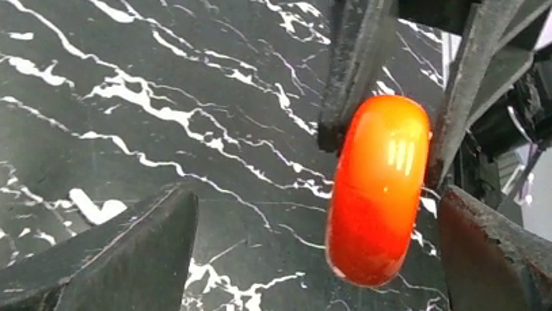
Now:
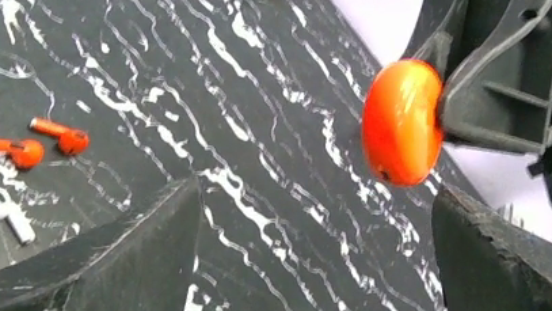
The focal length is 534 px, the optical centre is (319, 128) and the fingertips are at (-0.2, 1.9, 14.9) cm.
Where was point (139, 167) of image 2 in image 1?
[7, 127]
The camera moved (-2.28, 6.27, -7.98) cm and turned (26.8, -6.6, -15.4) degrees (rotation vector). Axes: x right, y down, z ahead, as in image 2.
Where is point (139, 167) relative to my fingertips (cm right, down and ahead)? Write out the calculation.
Match in image 1: (7, 127)
Lens distortion: small
Corrected for the turn = (7, 127) rotated by (-26.8, 6.6, 15.4) degrees = (43, 303)
Parallax in y = 303 - 167 = 136 px
Pixels from centre = 303 - 128 = 175 px
Depth = (focal length * move down - pixels from centre * move ahead) / parallax = (534 * 6.27 - 175 * (-7.98)) / 136 = (3348.18 - (-1396.5)) / 136 = 4744.68 / 136 = 34.9 cm
Right of the camera = (x - centre x) * depth / focal length = (139 - 319) * 34.9 / 534 = -11.8 cm
Down from the camera = (y - centre y) * depth / focal length = (167 - 128) * 34.9 / 534 = 2.5 cm
Offset = (right, down, depth) - fingertips = (-11.8, 2.5, 34.9) - (-0.2, 1.9, 14.9) = (-11.6, 0.6, 20.0) cm
Between the fingers? no
